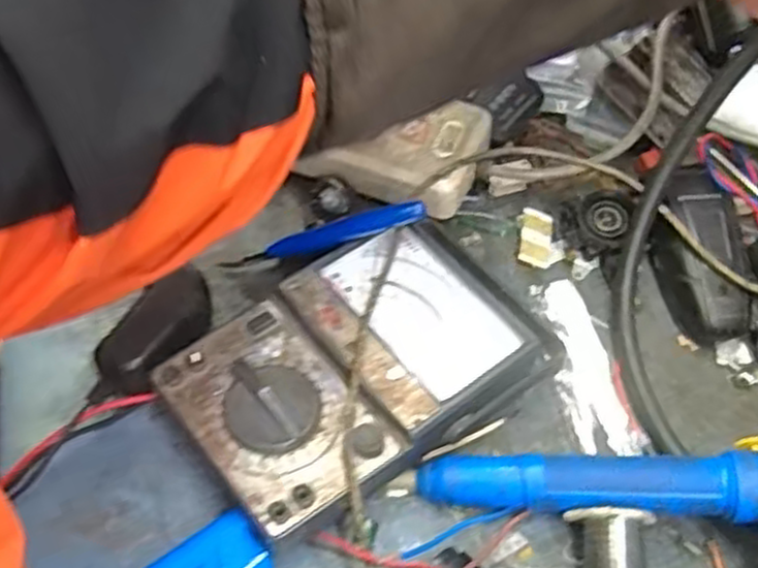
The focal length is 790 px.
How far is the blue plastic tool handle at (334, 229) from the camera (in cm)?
42.3
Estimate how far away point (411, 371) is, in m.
0.382
